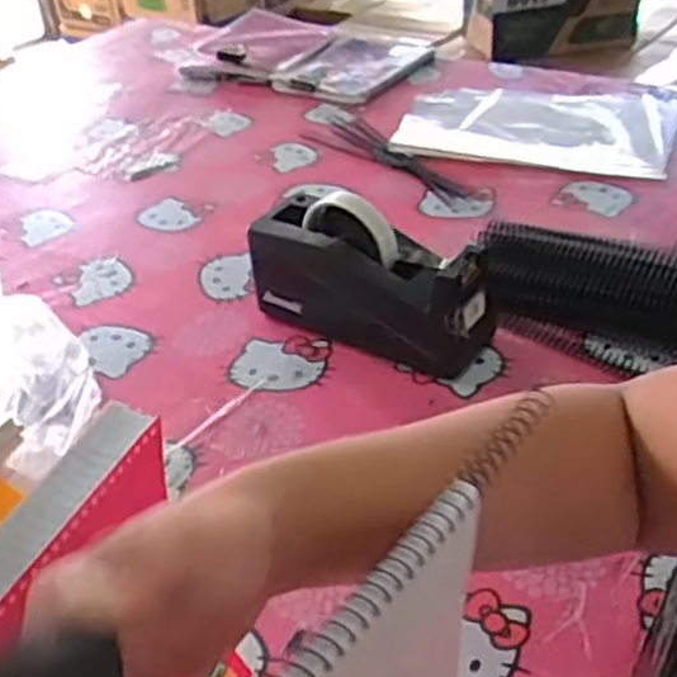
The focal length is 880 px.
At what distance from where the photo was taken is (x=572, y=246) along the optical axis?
79.0cm

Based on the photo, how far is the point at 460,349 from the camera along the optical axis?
69.3 centimetres

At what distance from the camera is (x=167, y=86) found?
1332mm

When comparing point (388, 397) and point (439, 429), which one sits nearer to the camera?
point (439, 429)

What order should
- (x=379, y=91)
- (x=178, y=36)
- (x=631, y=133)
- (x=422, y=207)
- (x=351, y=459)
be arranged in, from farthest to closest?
(x=178, y=36) → (x=379, y=91) → (x=631, y=133) → (x=422, y=207) → (x=351, y=459)

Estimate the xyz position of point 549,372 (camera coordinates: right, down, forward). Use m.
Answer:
(0.168, 0.027, 0.699)

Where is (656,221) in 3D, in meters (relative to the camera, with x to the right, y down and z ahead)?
(0.313, -0.116, 0.867)

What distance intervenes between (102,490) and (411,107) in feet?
3.04

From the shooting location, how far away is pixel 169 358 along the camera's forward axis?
759 millimetres

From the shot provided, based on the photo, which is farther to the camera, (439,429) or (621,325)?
(621,325)

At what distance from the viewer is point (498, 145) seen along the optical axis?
1029mm

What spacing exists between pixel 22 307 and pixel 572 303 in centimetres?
45.3

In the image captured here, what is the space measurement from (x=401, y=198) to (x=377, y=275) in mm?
271

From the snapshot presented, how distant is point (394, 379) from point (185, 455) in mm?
176

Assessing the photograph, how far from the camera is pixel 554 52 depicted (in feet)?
8.49

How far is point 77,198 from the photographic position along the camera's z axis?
1.05 metres

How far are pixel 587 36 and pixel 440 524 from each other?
8.160ft

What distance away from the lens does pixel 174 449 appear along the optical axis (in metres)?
0.66

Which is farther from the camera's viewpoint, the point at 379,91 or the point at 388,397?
the point at 379,91

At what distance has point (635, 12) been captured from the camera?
103.55 inches

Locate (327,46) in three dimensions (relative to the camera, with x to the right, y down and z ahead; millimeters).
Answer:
(-16, -446, 1342)

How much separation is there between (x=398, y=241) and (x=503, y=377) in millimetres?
138

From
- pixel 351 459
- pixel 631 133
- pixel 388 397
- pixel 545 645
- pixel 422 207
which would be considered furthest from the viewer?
pixel 631 133
